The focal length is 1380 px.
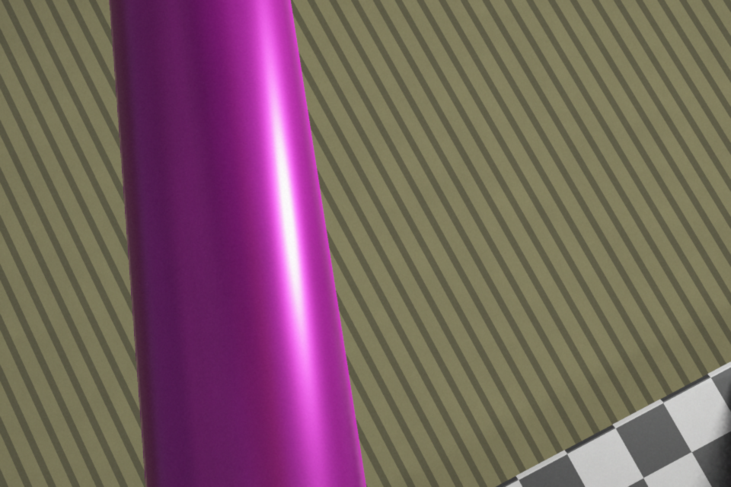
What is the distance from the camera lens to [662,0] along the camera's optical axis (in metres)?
1.751

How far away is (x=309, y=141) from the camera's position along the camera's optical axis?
0.357m

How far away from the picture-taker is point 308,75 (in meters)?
1.726

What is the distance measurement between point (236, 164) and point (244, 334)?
0.148ft

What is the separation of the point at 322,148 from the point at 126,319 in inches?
12.45

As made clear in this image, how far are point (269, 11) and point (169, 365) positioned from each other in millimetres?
105

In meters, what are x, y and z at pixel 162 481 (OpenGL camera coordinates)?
(-0.044, -0.052, -0.302)

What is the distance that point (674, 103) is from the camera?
1.716m

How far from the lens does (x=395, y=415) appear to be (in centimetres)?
161.9

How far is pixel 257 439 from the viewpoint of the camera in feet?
0.971

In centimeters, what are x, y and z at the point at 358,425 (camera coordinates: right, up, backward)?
(-0.8, -21.3, -161.6)

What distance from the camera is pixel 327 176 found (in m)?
1.693

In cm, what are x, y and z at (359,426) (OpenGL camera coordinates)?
(-0.7, -21.4, -161.5)

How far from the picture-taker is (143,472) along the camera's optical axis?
1.603 m

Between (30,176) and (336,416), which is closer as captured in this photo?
(336,416)

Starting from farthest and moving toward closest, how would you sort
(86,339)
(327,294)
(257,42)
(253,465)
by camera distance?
(86,339)
(257,42)
(327,294)
(253,465)

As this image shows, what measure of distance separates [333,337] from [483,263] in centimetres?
135.0

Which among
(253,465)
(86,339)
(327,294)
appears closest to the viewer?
(253,465)

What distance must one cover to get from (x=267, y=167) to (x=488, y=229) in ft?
4.439

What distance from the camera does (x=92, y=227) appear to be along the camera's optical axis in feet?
5.503

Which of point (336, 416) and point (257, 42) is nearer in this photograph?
point (336, 416)

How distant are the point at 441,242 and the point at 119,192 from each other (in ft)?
1.302
